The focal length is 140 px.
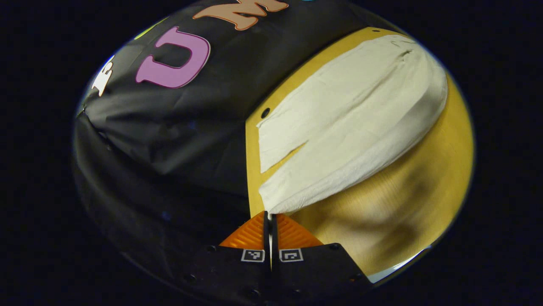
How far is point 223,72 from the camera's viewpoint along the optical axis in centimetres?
40.3

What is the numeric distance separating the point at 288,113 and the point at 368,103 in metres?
0.223

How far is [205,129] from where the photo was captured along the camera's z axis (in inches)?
22.04

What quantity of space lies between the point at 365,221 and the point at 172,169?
744 mm

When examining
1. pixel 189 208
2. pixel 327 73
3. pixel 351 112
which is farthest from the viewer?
pixel 189 208

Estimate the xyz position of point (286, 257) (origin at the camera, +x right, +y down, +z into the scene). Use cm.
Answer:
(0.9, 6.8, 5.8)

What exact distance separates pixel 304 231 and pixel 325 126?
221 millimetres

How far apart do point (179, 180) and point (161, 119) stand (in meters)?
0.365

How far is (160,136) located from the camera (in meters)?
0.460

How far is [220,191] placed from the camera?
0.713 m

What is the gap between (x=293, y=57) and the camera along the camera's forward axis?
1.378ft

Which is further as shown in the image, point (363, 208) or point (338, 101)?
point (338, 101)

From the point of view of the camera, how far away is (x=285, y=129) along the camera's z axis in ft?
1.144

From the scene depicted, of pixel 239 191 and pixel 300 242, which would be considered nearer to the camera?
pixel 300 242

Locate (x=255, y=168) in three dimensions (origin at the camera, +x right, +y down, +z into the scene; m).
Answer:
(-0.046, 0.045, 0.393)

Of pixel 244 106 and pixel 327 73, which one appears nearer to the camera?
pixel 327 73

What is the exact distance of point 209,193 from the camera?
66.0 centimetres

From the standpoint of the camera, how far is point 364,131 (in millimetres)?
175

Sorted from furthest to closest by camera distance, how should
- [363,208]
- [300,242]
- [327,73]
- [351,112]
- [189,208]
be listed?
1. [189,208]
2. [327,73]
3. [351,112]
4. [363,208]
5. [300,242]

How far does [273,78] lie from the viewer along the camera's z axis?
1.597 ft

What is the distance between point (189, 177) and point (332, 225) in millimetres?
680

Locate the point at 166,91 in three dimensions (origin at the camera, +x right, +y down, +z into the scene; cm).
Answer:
(-42.0, -28.9, 35.9)

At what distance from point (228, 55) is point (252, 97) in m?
0.236
